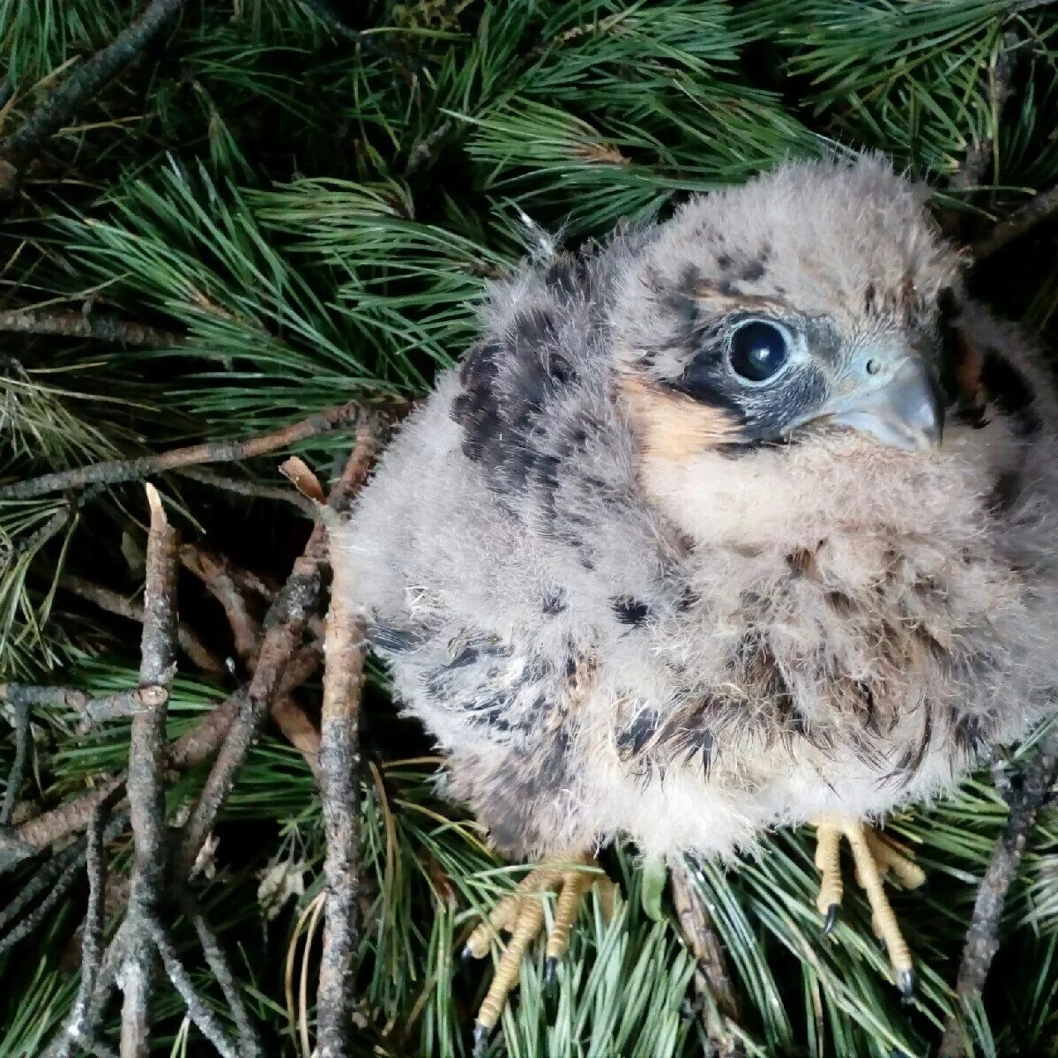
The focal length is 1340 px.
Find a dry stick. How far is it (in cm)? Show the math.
Pixel: (278, 649)
Endpoints: (184, 869), (371, 429)
Apparent size = √((371 − 184)² + (869 − 429)²) = 478 px
Real size ≈ 9.5 cm
Distance from the camera = focal length × real size / apparent size = 1340 × 9.5 / 478 = 26.6 cm
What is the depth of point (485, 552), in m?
0.234
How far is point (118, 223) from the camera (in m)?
0.268
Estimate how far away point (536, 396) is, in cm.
24.0
